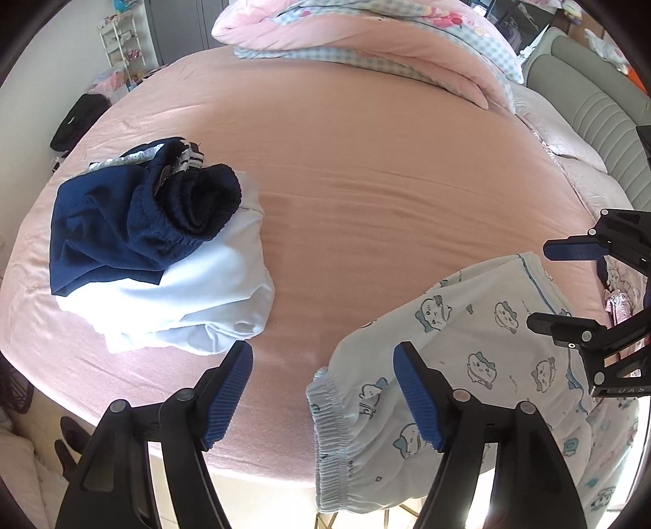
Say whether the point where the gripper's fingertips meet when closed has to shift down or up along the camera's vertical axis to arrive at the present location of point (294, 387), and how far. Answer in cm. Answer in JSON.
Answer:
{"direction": "down", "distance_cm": 3.8}

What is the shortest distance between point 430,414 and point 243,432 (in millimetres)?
136

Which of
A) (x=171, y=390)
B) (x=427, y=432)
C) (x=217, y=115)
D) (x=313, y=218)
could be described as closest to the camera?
(x=427, y=432)

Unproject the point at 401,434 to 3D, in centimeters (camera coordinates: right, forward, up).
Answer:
(5.1, 13.4, -10.3)

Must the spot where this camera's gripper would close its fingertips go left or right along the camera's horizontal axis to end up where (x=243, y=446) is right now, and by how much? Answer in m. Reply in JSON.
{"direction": "left", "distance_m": 0.056}

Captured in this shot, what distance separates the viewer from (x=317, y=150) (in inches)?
10.35

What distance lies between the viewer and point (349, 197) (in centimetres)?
22.9

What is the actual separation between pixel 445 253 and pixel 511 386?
0.430ft

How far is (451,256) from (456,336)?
7.6cm

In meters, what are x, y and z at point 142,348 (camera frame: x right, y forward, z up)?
(-0.145, 0.156, -0.057)

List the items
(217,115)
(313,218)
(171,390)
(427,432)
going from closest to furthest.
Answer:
(427,432)
(171,390)
(313,218)
(217,115)

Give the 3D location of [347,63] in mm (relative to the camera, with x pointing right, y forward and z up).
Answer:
(60, 447, 527)

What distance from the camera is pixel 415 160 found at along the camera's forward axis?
0.26 m

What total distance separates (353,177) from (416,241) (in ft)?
0.31

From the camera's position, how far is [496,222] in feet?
0.74

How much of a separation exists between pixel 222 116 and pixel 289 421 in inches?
16.05

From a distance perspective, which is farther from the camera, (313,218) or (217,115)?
(217,115)

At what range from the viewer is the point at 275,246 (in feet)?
0.66

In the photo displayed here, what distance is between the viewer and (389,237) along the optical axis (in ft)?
0.69

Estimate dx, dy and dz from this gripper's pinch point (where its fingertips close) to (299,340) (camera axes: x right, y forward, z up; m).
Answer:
(-0.016, 0.037, -0.009)

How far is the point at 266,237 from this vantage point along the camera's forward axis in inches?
8.07

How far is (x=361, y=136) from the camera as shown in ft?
0.92

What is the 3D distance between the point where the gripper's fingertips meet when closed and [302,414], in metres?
0.06

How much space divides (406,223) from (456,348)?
119 millimetres

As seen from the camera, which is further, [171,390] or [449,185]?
[449,185]

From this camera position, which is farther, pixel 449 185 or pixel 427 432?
pixel 449 185

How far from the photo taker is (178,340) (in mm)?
158
